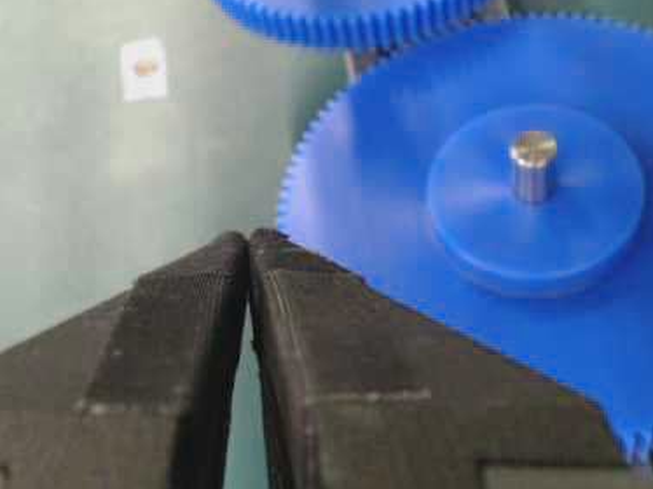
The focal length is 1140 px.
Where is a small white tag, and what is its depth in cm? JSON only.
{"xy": [144, 67], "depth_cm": 43.3}
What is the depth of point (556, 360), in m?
0.290
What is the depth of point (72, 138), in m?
0.421
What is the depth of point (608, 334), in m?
0.291
